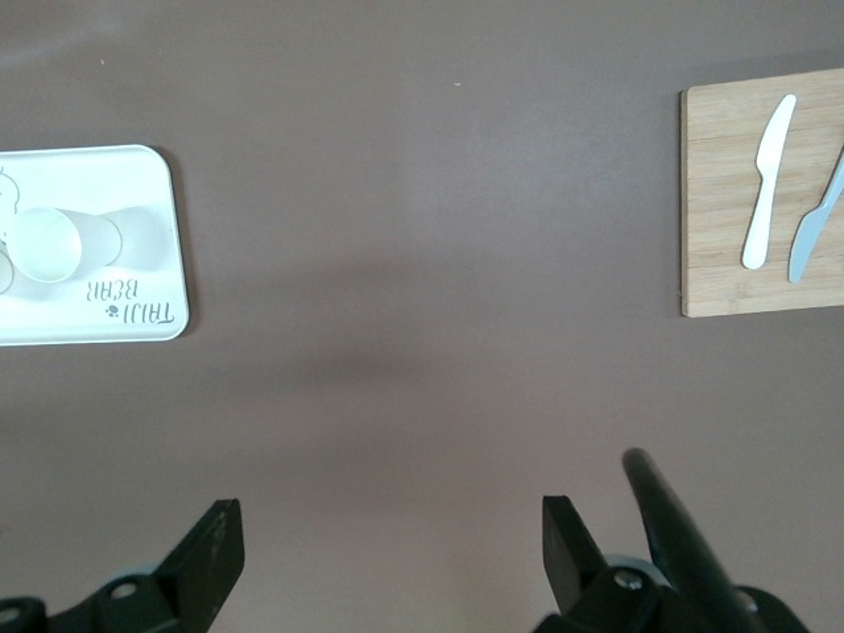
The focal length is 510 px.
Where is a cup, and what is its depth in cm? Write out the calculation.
Position in the image: (54, 244)
Edges: (63, 210), (63, 280)
Size in pixels = 280 - 210 = 70 px
Actual size ≈ 7.2 cm
Depth = focal length * actual size / size in pixels = 510 * 7.2 / 70 = 52.5 cm
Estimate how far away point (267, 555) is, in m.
0.658
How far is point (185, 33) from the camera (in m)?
0.534
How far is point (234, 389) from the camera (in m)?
0.613
